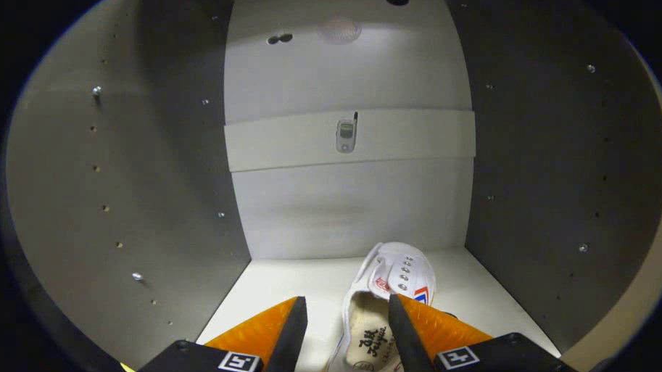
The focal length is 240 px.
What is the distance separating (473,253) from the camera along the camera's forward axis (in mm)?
289

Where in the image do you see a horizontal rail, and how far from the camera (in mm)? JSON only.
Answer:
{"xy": [412, 135], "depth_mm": 283}

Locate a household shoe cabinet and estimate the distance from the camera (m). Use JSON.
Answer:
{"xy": [348, 197], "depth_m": 0.310}

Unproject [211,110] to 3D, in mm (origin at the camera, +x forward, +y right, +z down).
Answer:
(263, -154, -112)

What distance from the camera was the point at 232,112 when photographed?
0.942 ft

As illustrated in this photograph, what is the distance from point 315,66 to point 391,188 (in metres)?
0.207

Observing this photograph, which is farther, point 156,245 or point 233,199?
point 233,199

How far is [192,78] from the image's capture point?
214 millimetres

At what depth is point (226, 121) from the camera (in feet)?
0.954

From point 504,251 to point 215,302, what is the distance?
1.135ft

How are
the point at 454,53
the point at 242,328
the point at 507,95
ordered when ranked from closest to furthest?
1. the point at 242,328
2. the point at 507,95
3. the point at 454,53

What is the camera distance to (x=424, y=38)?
0.246 meters

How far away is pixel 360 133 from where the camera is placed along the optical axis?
286 mm

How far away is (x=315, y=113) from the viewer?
0.282m

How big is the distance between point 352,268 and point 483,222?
0.193 m

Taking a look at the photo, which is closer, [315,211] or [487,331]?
[487,331]

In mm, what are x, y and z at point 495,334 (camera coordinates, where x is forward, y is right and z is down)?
(137, 151, 157)

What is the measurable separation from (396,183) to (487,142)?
135 mm

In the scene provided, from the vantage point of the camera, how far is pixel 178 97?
0.639ft

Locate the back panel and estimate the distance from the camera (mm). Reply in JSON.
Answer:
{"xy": [348, 74], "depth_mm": 268}

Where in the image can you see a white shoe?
[384, 313]

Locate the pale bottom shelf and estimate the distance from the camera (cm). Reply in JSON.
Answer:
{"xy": [283, 283], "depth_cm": 27.4}
